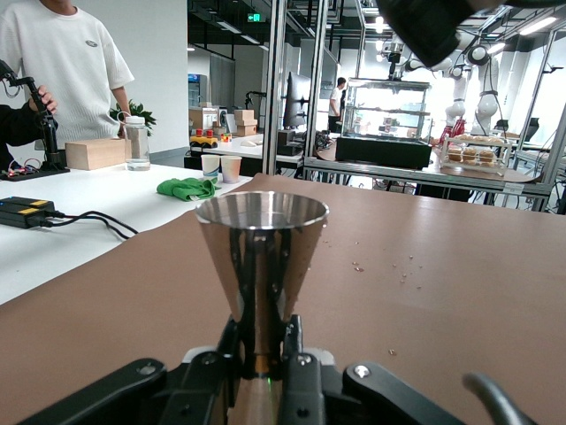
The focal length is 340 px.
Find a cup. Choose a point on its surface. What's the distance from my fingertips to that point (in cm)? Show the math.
Where the fingertips would meet: at (264, 346), depth ≈ 16.4 cm
Cup: at (231, 163), depth ≈ 118.1 cm
Forward = object depth - fingertip depth = 118.1 - 16.4 = 101.7 cm
Right of the fingertips ≈ -17.7 cm
Down from the fingertips ≈ -24.4 cm
Straight-line distance = √(forward² + right² + down²) = √(101.7² + (-17.7)² + (-24.4)²) = 106.1 cm
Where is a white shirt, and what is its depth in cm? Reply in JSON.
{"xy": [69, 53], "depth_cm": 143.7}
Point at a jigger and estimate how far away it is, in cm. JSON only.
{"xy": [262, 235], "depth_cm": 10.8}
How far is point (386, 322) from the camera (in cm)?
45.3
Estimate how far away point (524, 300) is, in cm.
53.6
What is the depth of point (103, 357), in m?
0.355
